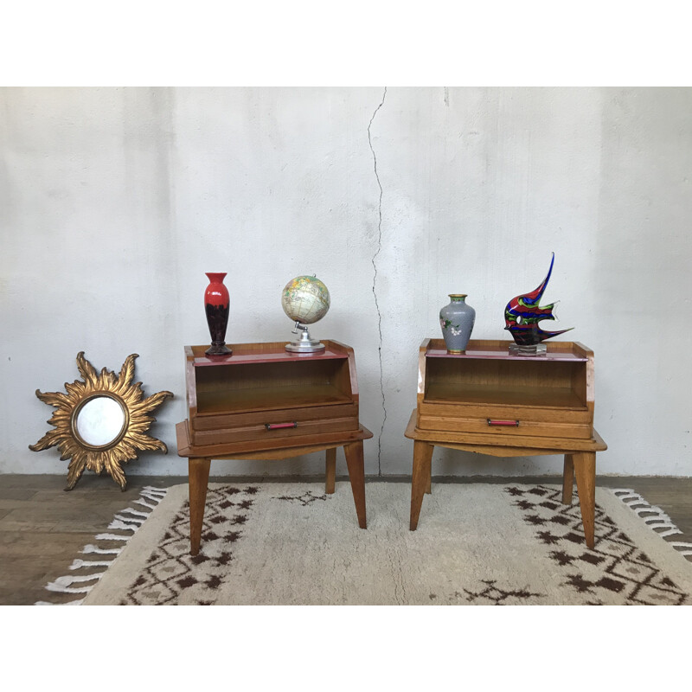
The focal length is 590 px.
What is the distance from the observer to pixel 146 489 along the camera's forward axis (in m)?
3.43

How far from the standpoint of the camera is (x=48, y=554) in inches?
104

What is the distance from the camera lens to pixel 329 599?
225 centimetres

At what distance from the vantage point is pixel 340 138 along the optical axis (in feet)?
11.4

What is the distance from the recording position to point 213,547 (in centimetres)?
269

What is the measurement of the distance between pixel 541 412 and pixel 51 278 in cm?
291

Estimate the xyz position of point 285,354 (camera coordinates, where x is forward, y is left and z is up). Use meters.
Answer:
(2.87, 0.30, -0.04)

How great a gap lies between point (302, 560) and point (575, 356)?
1541 millimetres

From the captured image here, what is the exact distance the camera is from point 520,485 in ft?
11.4

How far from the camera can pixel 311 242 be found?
11.6ft

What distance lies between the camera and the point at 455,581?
2.38 meters

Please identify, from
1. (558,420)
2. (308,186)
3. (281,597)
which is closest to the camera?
(281,597)

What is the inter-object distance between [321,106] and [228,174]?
2.20ft

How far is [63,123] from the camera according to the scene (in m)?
3.48

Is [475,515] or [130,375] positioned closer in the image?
[475,515]

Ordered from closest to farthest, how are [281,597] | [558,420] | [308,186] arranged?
[281,597] < [558,420] < [308,186]

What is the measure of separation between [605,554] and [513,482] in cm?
96

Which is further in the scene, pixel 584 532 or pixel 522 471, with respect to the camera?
pixel 522 471

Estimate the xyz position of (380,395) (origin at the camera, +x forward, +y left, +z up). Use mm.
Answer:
(3680, -212, -309)

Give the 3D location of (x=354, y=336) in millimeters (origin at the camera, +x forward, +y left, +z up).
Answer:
(3637, -50, 61)

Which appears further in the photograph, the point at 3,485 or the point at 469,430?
the point at 3,485

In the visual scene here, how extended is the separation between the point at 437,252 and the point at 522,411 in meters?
1.23

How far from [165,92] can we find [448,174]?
5.64 feet
